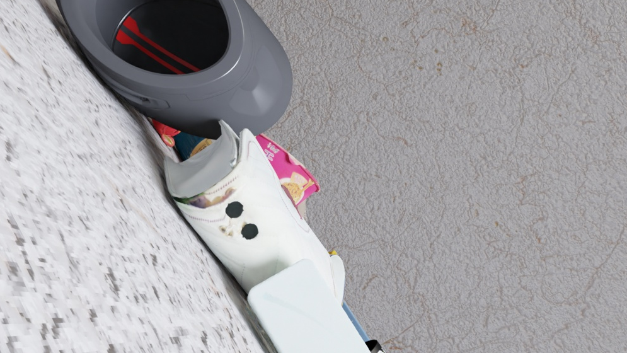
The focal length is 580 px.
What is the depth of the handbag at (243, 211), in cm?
58.1
